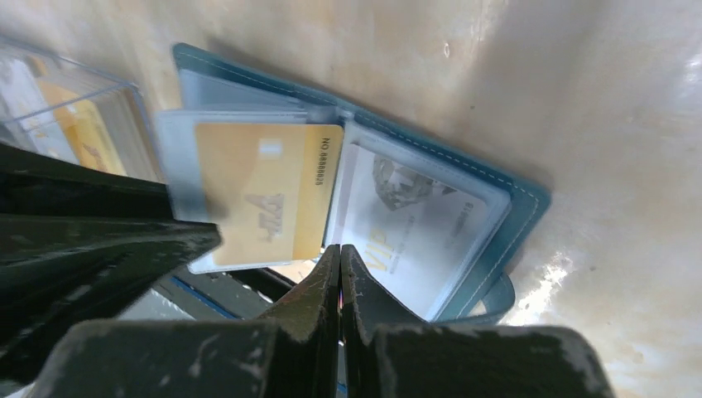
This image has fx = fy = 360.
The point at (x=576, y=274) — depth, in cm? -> Maybe 12.7 centimetres.
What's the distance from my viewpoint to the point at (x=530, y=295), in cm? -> It's about 14.3 centimetres away.
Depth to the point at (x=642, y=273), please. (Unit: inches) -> Roughly 4.5 inches from the viewpoint.
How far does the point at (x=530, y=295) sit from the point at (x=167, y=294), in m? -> 0.358 metres
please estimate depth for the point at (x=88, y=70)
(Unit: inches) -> It's roughly 8.5 inches from the lens.
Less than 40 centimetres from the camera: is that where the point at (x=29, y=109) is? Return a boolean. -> True
